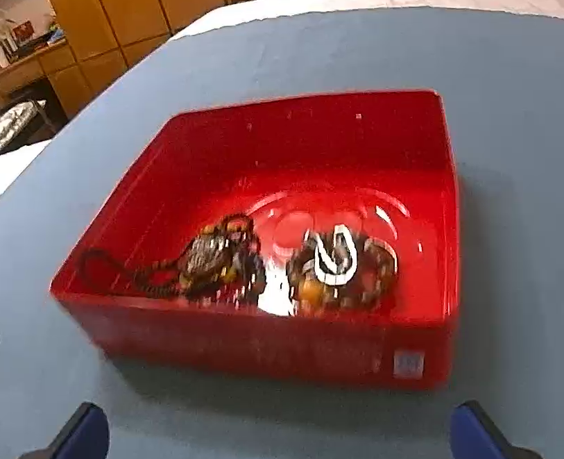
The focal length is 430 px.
Input: How long would a straight line from the spot at pixel (291, 386) to the spot at pixel (293, 268) be, in inches?
Output: 3.3 inches
Input: How long would a straight line from the spot at pixel (102, 353) to the spot at pixel (118, 327) be, in inches?
Output: 2.2 inches
Input: How long would a straight line from the spot at pixel (479, 142) to the spot at pixel (89, 392) be, in inches?
Output: 16.1 inches
Input: Looking at this photo, what's the depth of the spot at pixel (436, 348), in inches?
Output: 7.7 inches
Input: What distance is the spot at pixel (89, 392) from the camera at, in inches?
Output: 10.5 inches
Input: Taking 6.2 inches as the threshold, is the spot at pixel (118, 327) beyond it from the camera?
Output: yes
Input: Which is closer: the spot at pixel (293, 268), the spot at pixel (479, 142)?
Output: the spot at pixel (293, 268)
Input: How far is the spot at pixel (102, 353) from me, looking through this camera, in inches?
Output: 11.5 inches
